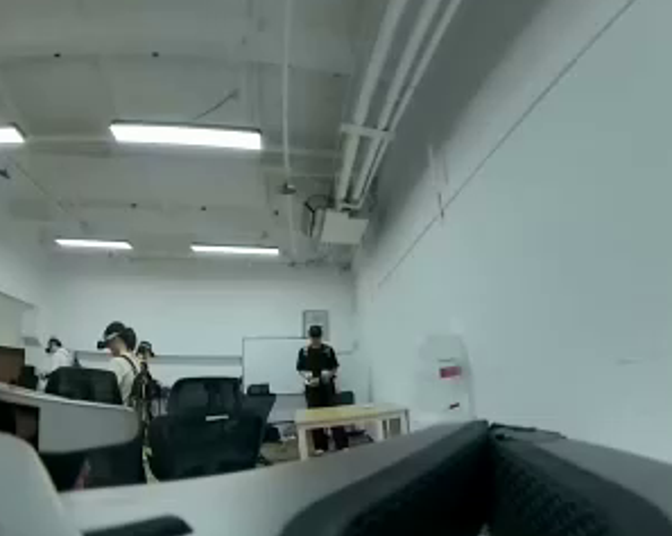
Question: Can you tell how far pixel [607, 439] is from the camera (inches)? Round it.
Answer: 31 in.

Question: What's the distance to pixel [643, 268] from the camera position (inches)? Round it.
Answer: 27 in.

Question: What is the depth value of pixel [569, 26] (inches)? Round it.
Answer: 37 in.

Question: Please verify whether the lens is less than 200 in from pixel [458, 78]. Reply YES or NO.
Answer: YES.

Question: does pixel [612, 154] exceed 22 in in distance from the camera
Reply YES or NO.
Answer: YES.

Question: How far are pixel [645, 7] and pixel [277, 351] from each other (inches)? Round it.
Answer: 241 in.

Question: What distance is pixel [645, 7] from the camera at (inches)? Round it.
Answer: 23 in.

Question: Distance of pixel [277, 351] from the lens (inches)? Round it.
Answer: 235 in.

